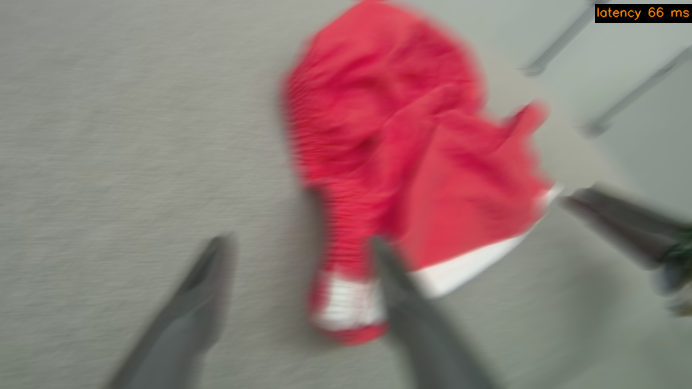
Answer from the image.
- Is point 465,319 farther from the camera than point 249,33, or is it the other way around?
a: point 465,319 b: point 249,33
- b
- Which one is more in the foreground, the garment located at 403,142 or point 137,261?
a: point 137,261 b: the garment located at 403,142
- a
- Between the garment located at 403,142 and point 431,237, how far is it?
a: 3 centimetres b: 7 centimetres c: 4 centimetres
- b
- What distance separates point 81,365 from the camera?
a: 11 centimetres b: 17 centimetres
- a
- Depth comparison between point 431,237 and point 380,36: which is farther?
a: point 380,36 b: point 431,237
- a
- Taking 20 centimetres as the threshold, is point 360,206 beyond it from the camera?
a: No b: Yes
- a
